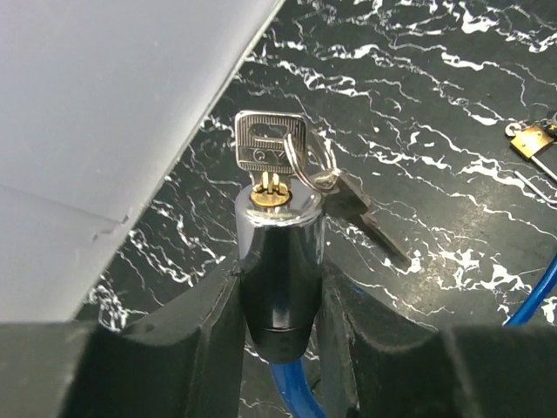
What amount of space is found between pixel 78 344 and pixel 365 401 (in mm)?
43

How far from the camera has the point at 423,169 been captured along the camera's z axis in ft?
1.422

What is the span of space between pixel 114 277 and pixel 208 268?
0.581ft

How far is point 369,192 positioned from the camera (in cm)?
45.5

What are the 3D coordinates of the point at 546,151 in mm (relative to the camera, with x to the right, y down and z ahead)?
(280, -60, 383)

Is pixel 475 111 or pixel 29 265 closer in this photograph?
pixel 475 111

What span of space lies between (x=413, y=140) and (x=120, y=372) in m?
0.458

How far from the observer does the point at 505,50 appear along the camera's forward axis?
0.430 meters

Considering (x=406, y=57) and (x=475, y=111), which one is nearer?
(x=475, y=111)

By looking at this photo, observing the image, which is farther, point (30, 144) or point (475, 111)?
point (30, 144)

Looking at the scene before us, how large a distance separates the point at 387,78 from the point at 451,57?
78 millimetres

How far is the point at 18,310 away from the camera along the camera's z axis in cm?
55.8

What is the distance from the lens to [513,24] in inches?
17.09

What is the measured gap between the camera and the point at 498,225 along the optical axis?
38.4 centimetres

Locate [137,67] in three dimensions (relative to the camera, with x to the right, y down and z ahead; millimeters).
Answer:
(-187, -189, 505)

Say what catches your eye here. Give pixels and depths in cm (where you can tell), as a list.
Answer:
- inserted key (270, 144): 10.1 cm
- hanging key (359, 209)

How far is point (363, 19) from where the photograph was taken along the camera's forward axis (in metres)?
0.526

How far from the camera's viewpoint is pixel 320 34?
0.550 meters
